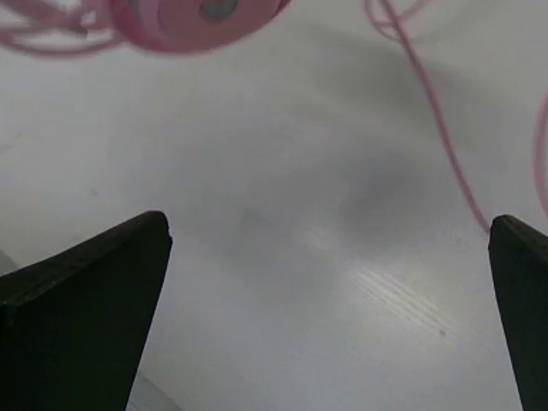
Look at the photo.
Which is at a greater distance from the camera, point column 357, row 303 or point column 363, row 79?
Point column 363, row 79
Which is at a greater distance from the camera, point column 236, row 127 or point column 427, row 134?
Point column 236, row 127
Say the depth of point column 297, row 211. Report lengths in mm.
424 millimeters
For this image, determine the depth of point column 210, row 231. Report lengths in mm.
446 millimeters
